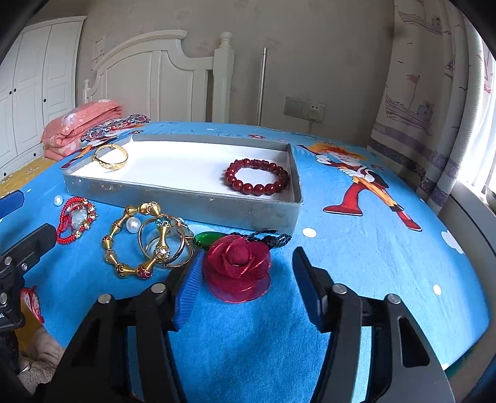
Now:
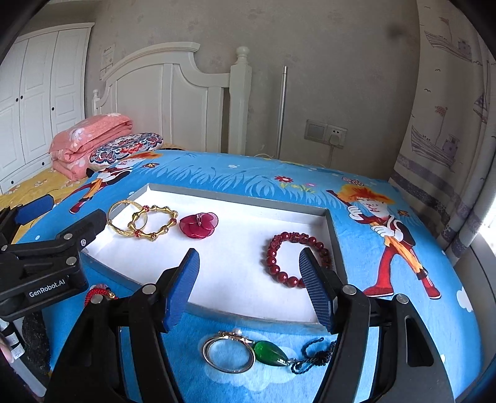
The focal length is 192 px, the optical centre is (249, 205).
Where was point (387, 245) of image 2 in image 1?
[355, 182]
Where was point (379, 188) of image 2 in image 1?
[353, 149]
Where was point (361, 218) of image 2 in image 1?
[329, 162]
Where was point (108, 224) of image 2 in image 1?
[94, 159]
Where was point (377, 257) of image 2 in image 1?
[343, 187]
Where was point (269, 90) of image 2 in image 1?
[251, 71]
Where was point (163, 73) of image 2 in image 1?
[152, 60]
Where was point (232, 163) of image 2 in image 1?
[210, 127]
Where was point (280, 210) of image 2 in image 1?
[245, 147]
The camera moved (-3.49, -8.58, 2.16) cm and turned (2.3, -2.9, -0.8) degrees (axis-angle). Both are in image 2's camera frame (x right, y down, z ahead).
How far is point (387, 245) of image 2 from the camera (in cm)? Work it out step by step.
Match in image 1: (355, 182)
Lens distortion: too large to triangulate
Depth ≈ 23.6 cm
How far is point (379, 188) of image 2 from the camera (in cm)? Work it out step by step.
Match in image 1: (353, 149)
Lens distortion: too large to triangulate
Depth ≈ 43.0 cm
